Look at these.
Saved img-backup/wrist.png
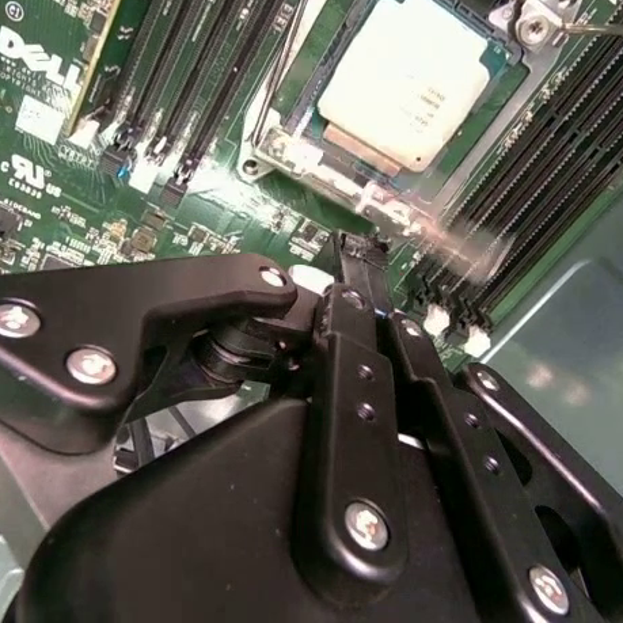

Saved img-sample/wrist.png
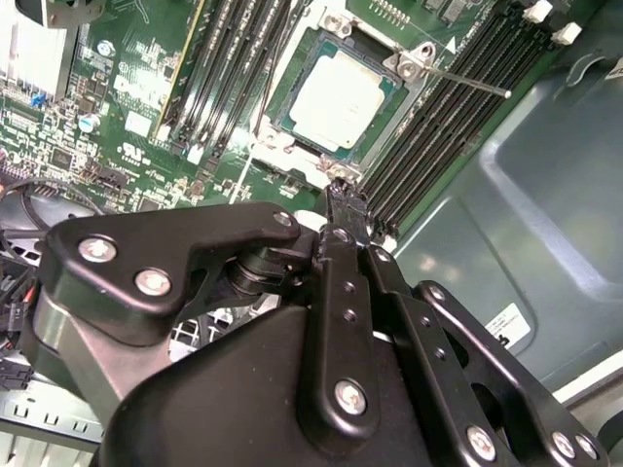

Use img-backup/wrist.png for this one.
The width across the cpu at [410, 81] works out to 4.2 cm.
